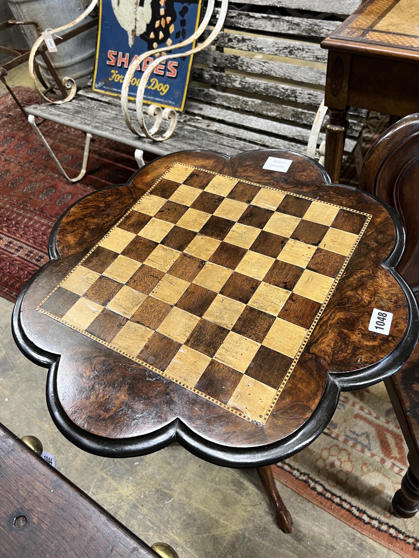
Prompt: How much is the width of the dark chessboard square seen at (269,366) in centimetres?
Response: 4.7 cm

